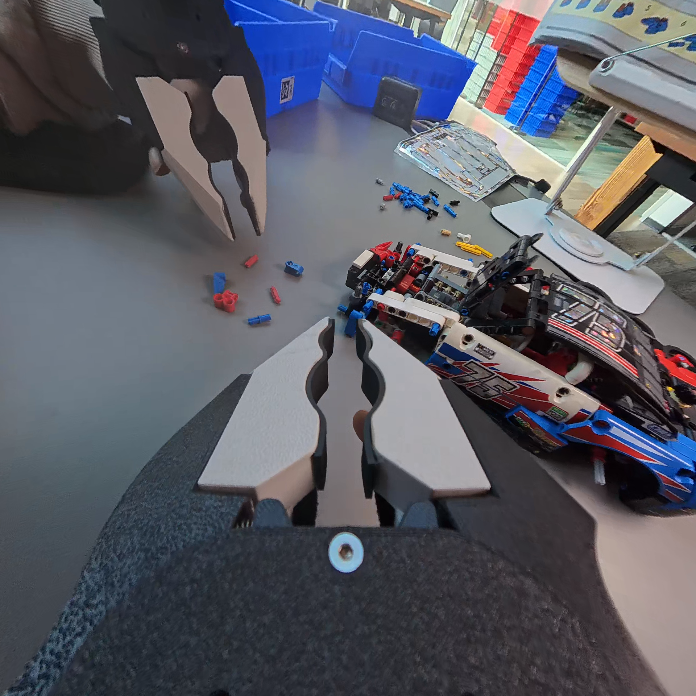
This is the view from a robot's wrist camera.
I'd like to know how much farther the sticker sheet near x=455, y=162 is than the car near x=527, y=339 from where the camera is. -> 29.6 centimetres
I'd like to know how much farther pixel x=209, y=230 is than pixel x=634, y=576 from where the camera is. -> 9.2 centimetres
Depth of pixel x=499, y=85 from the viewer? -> 399.9 centimetres
